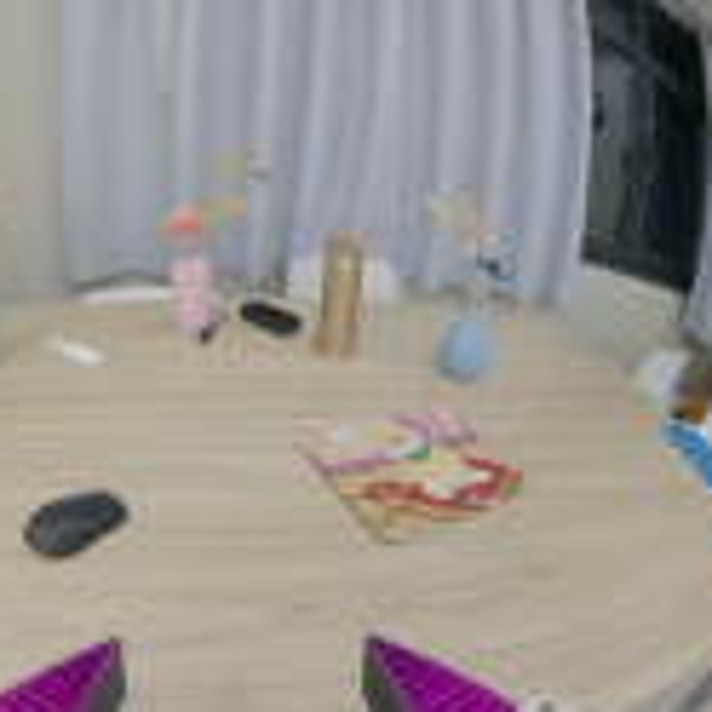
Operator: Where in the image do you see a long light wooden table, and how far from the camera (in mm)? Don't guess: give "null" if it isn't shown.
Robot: (180, 594), 382 millimetres
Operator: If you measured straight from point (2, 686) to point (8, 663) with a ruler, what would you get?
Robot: 23 millimetres
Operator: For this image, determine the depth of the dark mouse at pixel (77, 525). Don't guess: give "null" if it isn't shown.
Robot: 392 millimetres
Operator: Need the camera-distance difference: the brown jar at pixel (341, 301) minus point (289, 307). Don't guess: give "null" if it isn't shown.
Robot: -260 millimetres
